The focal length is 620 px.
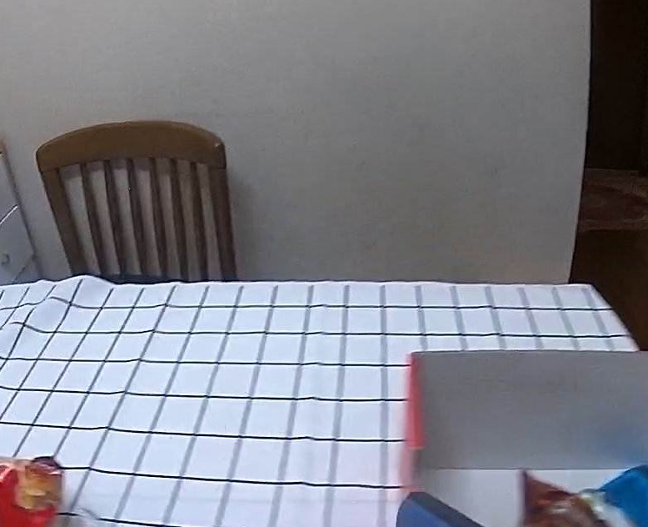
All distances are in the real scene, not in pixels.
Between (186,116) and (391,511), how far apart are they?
38.93 inches

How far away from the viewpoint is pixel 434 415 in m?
0.40

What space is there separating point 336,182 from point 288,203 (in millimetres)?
110

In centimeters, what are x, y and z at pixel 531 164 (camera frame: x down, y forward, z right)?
(-21.6, 126.4, 44.6)

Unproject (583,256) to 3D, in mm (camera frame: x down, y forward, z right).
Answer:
(-53, 2208, 986)

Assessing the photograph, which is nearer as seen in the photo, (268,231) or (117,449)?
(117,449)

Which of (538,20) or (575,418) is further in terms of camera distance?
(538,20)

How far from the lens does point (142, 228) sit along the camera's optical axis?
50.63 inches

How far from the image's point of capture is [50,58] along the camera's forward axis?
1135 millimetres

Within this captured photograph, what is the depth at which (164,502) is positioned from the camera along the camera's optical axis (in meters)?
0.41

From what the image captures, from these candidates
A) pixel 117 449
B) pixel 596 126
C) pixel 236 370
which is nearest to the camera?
pixel 117 449

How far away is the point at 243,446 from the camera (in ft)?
1.49

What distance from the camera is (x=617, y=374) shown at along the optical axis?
0.38 m

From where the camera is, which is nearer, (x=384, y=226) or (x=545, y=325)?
(x=545, y=325)

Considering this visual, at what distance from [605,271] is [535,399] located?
6.323ft

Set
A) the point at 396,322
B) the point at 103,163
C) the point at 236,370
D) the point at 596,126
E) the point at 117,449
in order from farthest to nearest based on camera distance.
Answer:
1. the point at 596,126
2. the point at 103,163
3. the point at 396,322
4. the point at 236,370
5. the point at 117,449

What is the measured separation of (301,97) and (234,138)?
0.529ft

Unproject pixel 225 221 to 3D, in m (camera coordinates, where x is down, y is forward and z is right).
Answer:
(-0.081, 1.175, -0.186)

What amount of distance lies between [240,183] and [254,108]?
0.543ft

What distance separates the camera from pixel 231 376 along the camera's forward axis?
529 mm

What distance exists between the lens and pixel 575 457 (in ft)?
1.34

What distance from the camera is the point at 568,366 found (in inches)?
14.87

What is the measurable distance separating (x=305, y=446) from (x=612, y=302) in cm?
178.4
